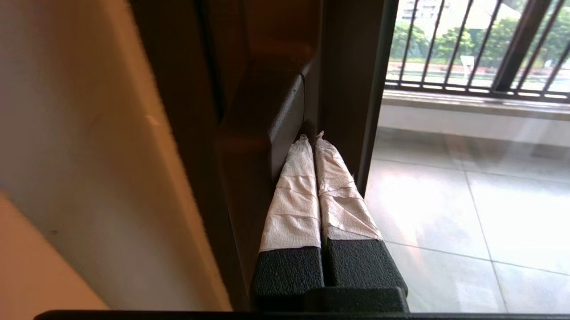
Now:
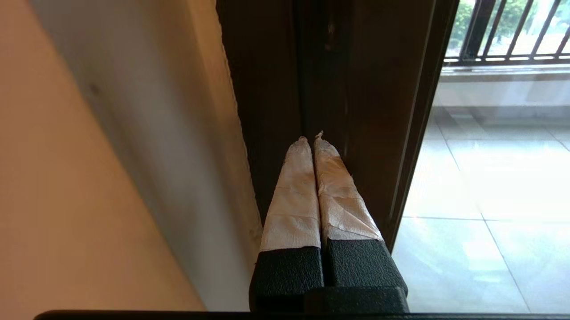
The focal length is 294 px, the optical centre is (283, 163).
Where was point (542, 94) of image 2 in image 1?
out of view
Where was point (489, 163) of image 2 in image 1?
[513, 207]
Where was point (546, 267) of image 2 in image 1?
out of view
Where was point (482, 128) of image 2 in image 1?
[514, 168]
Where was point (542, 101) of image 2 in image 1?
out of view
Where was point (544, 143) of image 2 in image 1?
out of view
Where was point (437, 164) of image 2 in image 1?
[456, 197]
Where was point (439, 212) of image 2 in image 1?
[447, 248]
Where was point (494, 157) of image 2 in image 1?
[519, 202]
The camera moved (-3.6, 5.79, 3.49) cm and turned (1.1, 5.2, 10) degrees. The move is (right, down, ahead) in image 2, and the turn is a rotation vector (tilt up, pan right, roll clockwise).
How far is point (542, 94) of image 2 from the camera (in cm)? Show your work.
In image 1: out of view, so can't triangulate
Depth ≈ 166.8 cm
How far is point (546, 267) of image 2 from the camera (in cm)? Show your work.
In image 1: out of view, so can't triangulate
Depth ≈ 106.5 cm
